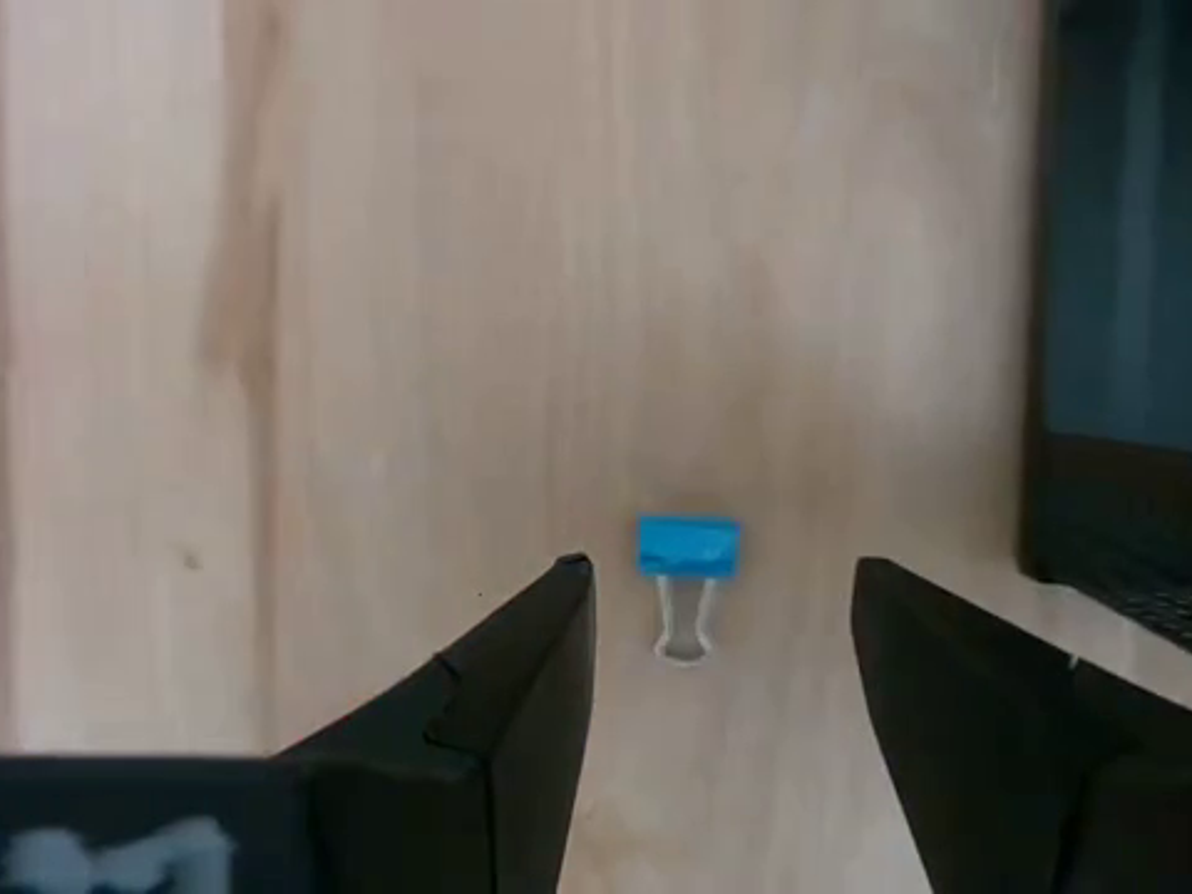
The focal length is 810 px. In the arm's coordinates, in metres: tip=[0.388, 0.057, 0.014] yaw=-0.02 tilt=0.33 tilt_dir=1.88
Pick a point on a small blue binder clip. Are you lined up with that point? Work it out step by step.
Small blue binder clip: at (686, 552)
Where the gripper would land: (723, 564)
Error right in the picture ≈ -0.006 m
Error up in the picture ≈ 0.002 m
Picture right, in the arm's axes = (cos(yaw), sin(yaw)) = (cos(-0.02), sin(-0.02)) = (1.000, -0.020)
Picture up, in the arm's axes = (-sin(yaw), cos(yaw)) = (0.020, 1.000)
Move = error right × picture right + error up × picture up = -0.006 × (1.000, -0.020) + 0.002 × (0.020, 1.000) = (-0.006, 0.002) m
New position = tip + move = (0.388, 0.057) + (-0.006, 0.002) = (0.382, 0.059) m
Length of the move = √((-0.006)² + 0.002²) = 0.006 m
Lined up (within 0.02 m)? 0.006 < 0.02, so yes
